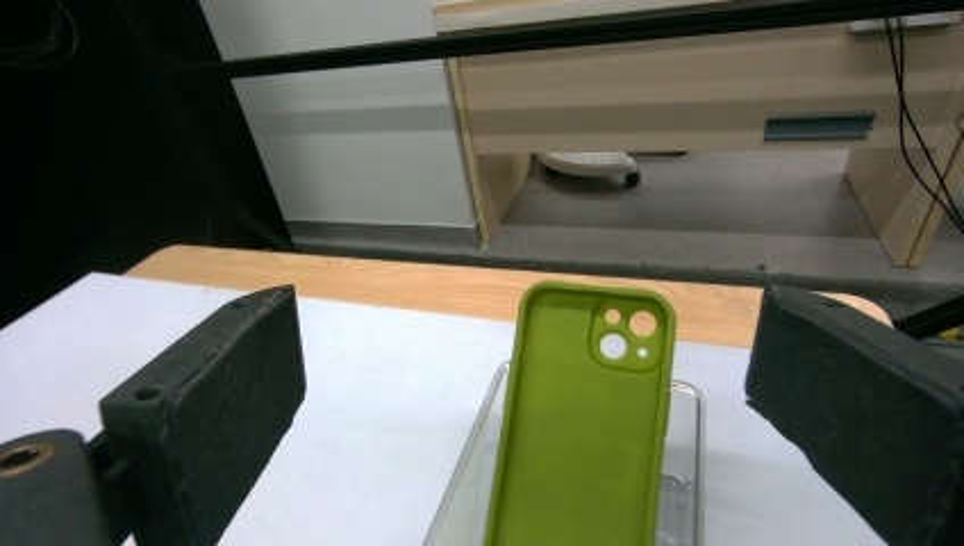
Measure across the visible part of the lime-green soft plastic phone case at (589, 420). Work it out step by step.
Real size ≈ 7.5 cm
Endpoints: (506, 411), (664, 428)
Size in the image = √((664 − 506)² + (428 − 411)²) = 159 px
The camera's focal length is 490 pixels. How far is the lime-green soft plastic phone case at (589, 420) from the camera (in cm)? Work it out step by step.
Distance = focal length × real size ÷ size in the image = 490 × 7.5 ÷ 159 = 23.1 cm
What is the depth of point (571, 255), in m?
1.573
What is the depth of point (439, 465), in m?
0.303
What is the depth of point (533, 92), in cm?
134.6
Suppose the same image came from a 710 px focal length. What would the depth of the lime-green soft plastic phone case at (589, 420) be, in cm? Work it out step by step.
Distance = focal length × real size ÷ size in the image = 710 × 7.5 ÷ 159 = 33.5 cm
